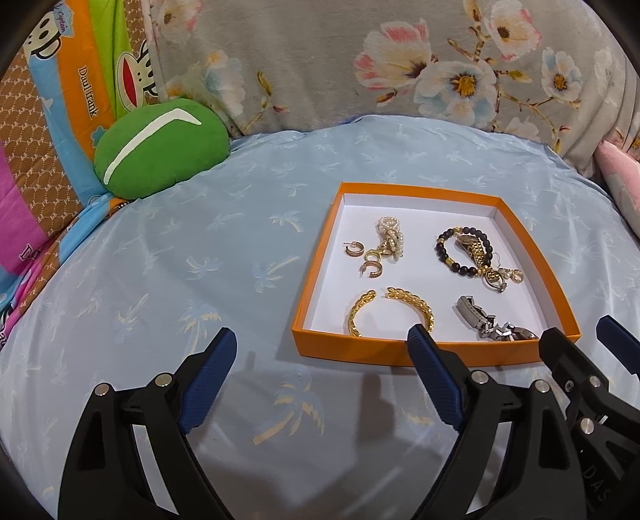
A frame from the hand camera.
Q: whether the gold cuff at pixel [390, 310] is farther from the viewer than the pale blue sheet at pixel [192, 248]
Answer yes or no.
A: No.
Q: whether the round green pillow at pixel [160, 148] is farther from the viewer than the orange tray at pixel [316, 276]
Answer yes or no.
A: Yes.
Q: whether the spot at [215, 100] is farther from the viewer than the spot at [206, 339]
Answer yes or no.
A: Yes.
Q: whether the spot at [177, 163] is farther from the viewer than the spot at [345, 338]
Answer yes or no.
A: Yes.
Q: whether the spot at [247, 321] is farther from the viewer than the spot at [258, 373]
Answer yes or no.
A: Yes.
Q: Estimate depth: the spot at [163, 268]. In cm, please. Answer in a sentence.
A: The spot at [163, 268] has a depth from the camera of 23.7 cm.
